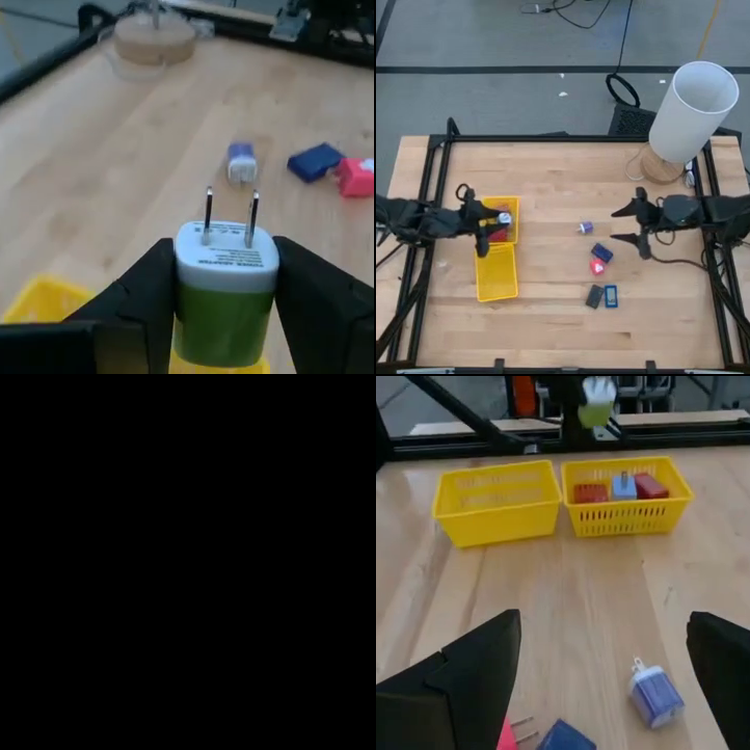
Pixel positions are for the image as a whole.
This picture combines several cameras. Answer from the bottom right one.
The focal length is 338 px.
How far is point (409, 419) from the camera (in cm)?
278.5
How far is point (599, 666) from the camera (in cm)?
29.6
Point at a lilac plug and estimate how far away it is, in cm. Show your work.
Location: (655, 693)
Edge pixels: (632, 700), (669, 680)
Apparent span = sqrt((669 - 632)^2 + (700 - 680)^2) = 42 px
Real span: about 3.2 cm
Depth = focal length * real span / apparent span = 338 * 3.2 / 42 = 25.8 cm
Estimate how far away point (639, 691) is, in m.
0.25
